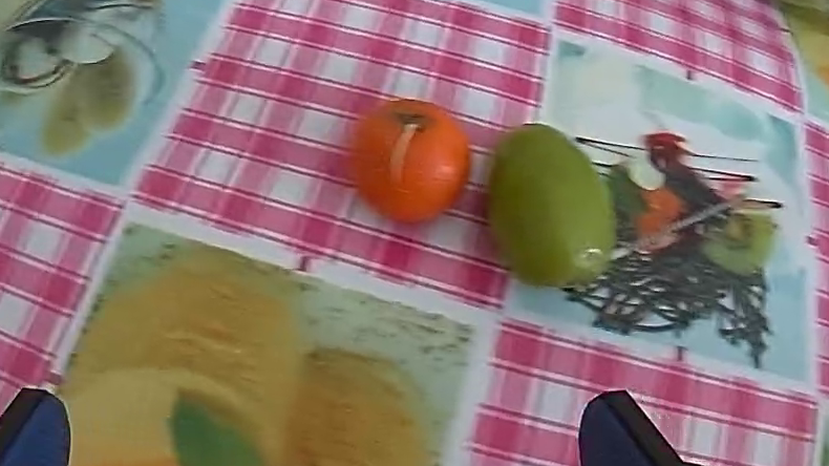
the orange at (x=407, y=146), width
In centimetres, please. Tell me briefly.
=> Just about 3.4 centimetres.
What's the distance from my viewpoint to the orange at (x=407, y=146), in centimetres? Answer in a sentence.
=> That's 18.1 centimetres.
